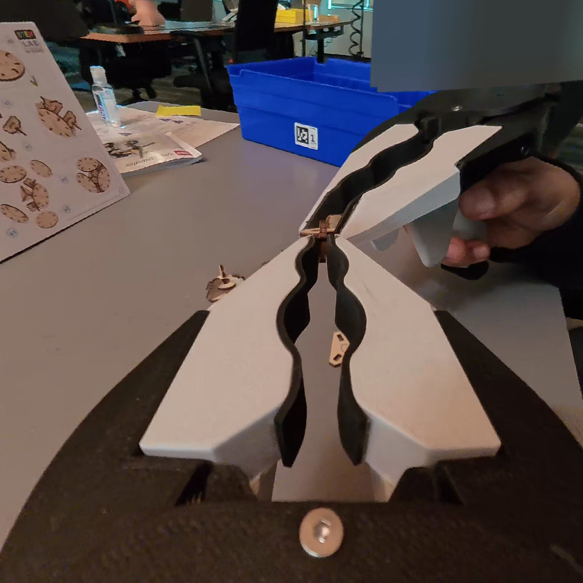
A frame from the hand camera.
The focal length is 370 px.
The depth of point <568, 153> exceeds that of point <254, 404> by 103.4 inches.
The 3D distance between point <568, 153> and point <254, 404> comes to 142.2 inches.
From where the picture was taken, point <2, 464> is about 7.8 inches away.
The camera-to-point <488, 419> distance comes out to 2.6 inches.
